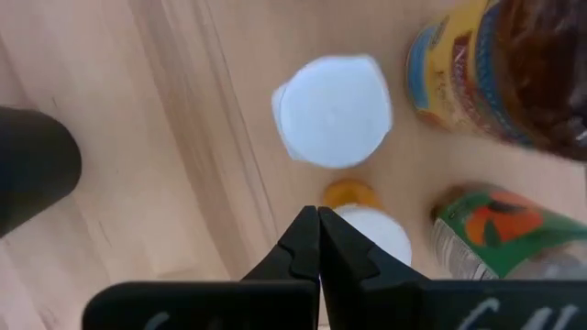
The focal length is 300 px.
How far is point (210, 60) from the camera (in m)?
0.232
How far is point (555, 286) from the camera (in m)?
0.035
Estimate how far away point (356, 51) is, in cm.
17.8
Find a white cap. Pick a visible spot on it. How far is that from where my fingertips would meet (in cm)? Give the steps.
Where the fingertips would meet: pixel (320, 216), depth ~ 10.9 cm
White cap: pixel (333, 101), depth ~ 10.5 cm
Ahead = object depth - fingertip depth = 10.5 - 10.9 = -0.4 cm
Right of the fingertips ~ 0.4 cm
Down from the fingertips ~ -4.1 cm
Total distance = sqrt(ahead**2 + right**2 + down**2) = sqrt((-0.4)**2 + 0.4**2 + (-4.1)**2) = 4.1 cm
